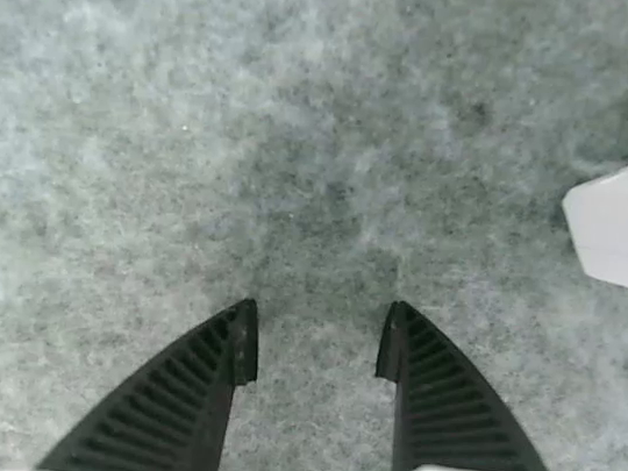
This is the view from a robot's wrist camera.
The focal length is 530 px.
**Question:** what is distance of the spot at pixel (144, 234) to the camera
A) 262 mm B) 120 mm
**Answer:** B

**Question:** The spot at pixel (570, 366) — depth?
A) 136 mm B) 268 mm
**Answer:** A

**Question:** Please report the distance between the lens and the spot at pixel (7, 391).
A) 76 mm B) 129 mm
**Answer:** B

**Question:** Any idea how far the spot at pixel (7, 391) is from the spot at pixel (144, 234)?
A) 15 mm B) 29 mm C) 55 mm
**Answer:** C

